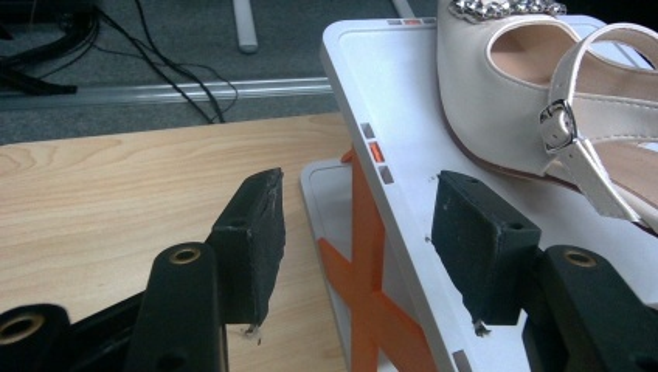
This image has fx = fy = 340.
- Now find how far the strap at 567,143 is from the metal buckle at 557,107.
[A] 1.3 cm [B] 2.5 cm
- A
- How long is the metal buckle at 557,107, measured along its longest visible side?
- 1.6 cm
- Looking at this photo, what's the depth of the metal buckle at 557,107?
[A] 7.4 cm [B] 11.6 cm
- B
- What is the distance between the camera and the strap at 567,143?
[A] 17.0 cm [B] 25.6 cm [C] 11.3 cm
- C
